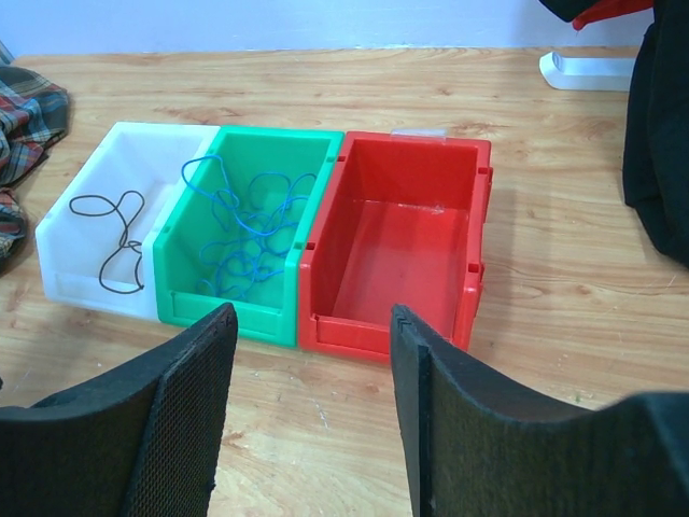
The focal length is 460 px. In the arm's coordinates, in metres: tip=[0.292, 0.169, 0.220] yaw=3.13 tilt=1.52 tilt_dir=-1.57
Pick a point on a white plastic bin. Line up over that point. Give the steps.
White plastic bin: pixel (141, 153)
Where the gripper would land: (376, 469)
Offset right in the image ≈ -0.222 m
Offset up in the image ≈ 0.298 m
Image right, in the arm's axes = (cos(yaw), sin(yaw)) = (cos(3.13), sin(3.13)) = (-1.000, 0.012)
Image up, in the arm's axes = (-sin(yaw), cos(yaw)) = (-0.012, -1.000)
Move = offset right · image right + offset up · image up = -0.222 · (-1.000, 0.012) + 0.298 · (-0.012, -1.000) = (0.218, -0.301) m
Goal = tip + move = (0.292, 0.169) + (0.218, -0.301) = (0.510, -0.132) m
Distance to move = √(0.218² + (-0.301)²) = 0.372 m
Lined up to begin with (within 0.02 m)? 0.372 ≥ 0.02, so no
